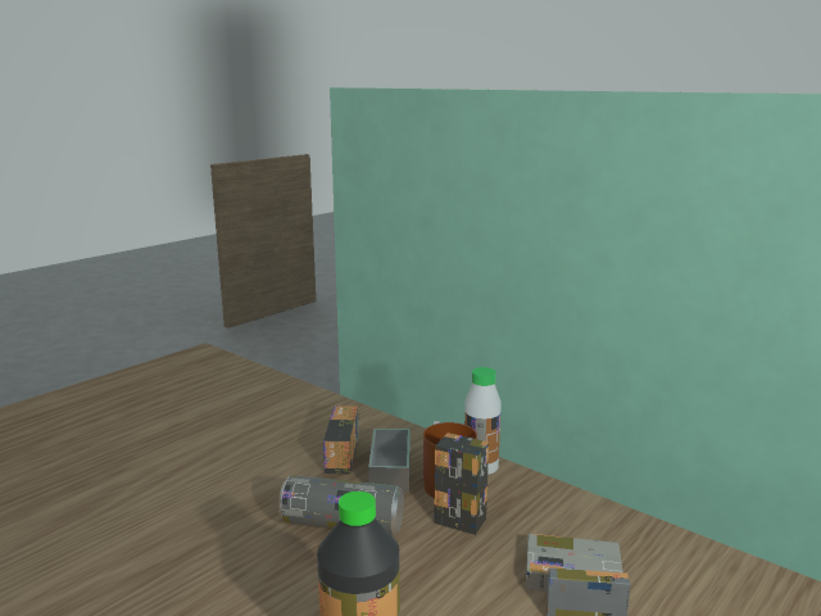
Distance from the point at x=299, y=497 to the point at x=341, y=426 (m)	0.164
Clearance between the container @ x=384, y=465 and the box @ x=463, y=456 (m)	0.056
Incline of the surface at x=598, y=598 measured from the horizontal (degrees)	90
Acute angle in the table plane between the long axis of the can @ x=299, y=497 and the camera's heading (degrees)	79
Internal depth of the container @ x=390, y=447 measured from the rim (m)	0.031
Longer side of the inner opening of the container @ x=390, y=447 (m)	0.095
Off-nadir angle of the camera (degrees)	72
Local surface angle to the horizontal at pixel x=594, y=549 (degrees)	0
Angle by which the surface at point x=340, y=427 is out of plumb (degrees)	90
